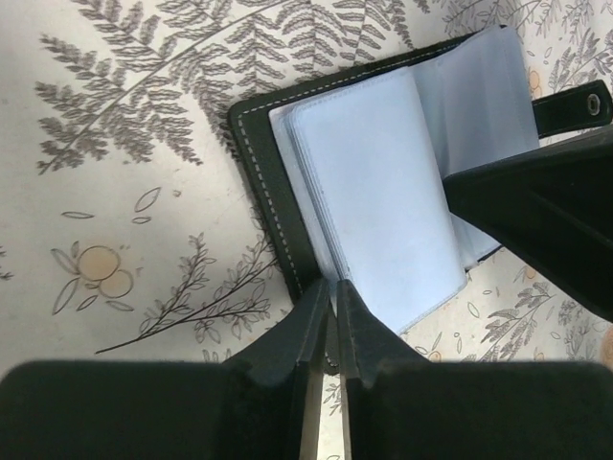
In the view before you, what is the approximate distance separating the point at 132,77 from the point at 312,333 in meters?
0.086

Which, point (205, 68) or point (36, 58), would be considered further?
point (205, 68)

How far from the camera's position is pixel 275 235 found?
13.9cm

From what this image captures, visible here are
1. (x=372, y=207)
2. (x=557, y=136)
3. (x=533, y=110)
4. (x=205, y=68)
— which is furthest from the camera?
(x=557, y=136)

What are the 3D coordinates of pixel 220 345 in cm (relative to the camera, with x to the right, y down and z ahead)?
(-2.8, 3.8, 13.7)

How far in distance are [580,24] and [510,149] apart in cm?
12.1

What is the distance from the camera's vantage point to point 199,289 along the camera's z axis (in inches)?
5.20

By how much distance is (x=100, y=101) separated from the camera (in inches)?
4.51

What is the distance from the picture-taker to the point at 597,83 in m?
0.178

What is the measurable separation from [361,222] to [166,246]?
6.6 centimetres

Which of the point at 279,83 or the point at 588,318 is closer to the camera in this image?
the point at 279,83

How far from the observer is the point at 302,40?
0.143m

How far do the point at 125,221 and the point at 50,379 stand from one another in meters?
0.092

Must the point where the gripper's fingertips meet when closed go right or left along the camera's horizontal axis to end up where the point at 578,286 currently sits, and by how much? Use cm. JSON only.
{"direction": "right", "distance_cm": 8.9}

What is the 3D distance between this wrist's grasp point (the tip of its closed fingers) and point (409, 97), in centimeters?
7.6

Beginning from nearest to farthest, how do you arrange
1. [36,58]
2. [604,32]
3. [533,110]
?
1. [36,58]
2. [533,110]
3. [604,32]

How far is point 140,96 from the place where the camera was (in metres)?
0.119

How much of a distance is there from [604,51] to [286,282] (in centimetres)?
26.8

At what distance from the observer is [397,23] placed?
0.540 ft

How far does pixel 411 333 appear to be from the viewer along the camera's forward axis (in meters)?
0.182

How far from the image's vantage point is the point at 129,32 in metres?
0.117

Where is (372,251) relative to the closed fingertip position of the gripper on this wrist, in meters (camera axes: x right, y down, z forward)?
(0.014, -0.012, 0.002)

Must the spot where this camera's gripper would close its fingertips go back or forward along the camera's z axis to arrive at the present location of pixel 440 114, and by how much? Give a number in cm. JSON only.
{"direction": "forward", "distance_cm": 2.1}

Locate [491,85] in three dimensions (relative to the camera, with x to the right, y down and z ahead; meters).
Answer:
(0.085, -0.066, 0.183)

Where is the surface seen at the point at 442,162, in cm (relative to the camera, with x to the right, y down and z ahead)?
(5.9, -2.9, 17.2)

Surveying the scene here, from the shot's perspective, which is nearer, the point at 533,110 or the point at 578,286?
the point at 578,286

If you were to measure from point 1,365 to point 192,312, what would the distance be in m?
0.047
